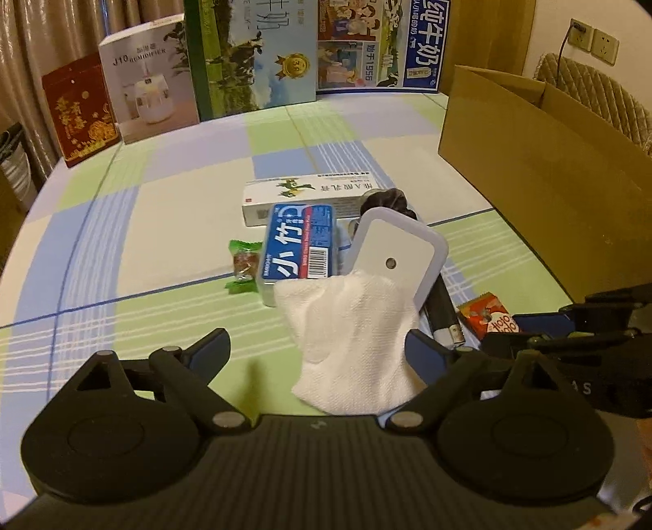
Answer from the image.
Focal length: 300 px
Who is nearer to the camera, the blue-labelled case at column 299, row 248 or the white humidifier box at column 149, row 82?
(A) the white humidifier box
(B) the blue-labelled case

(B) the blue-labelled case

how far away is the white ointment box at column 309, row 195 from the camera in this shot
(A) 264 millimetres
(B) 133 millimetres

(A) 264 millimetres

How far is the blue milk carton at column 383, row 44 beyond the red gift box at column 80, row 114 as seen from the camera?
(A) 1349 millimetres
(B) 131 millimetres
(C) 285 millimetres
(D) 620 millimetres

(B) 131 millimetres

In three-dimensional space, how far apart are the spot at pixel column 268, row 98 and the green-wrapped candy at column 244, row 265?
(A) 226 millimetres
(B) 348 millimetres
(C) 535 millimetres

(B) 348 millimetres

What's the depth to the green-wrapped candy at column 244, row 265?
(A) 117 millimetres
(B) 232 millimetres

(B) 232 millimetres

